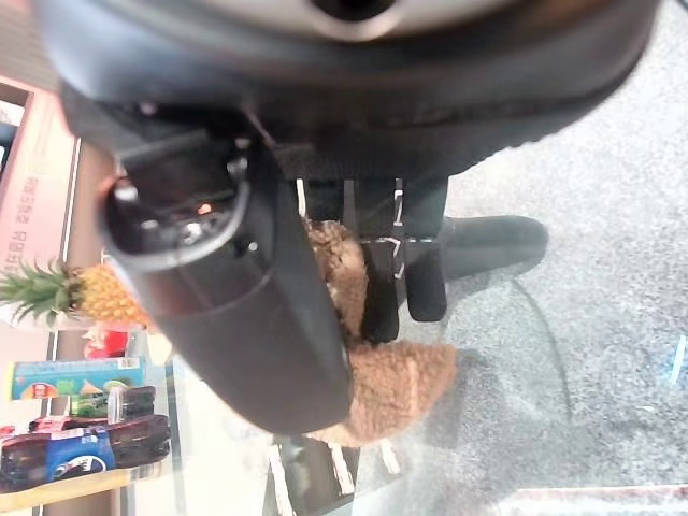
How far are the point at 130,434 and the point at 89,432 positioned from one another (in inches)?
1.98

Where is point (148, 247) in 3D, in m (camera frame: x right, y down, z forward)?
(-0.034, -0.004, 0.056)

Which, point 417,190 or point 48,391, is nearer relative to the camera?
point 417,190

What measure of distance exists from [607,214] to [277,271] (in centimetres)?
47.4

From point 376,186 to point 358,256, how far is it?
0.98 inches

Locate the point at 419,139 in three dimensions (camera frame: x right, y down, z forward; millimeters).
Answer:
(15, -25, 63)

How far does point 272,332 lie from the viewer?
68mm

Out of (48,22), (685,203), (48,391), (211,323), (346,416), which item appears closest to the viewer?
(48,22)

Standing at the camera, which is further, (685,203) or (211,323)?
(685,203)

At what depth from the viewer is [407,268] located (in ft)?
0.402

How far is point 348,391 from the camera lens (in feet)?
0.306

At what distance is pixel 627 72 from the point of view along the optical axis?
0.053 meters

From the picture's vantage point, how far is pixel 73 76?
45 millimetres

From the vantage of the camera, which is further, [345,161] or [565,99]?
[345,161]

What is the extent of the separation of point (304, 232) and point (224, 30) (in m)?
0.040

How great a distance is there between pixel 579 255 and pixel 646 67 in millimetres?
237

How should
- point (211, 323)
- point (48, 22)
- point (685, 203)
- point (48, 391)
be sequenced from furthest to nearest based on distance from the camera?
point (48, 391), point (685, 203), point (211, 323), point (48, 22)

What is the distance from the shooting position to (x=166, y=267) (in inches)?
2.12

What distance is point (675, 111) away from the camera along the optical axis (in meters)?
0.357

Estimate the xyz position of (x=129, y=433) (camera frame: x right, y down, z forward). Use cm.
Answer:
(-31.1, 24.0, 46.9)

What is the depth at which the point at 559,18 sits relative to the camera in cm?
4.0

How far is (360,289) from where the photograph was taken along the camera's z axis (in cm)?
11.2

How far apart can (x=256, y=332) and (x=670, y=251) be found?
0.470m
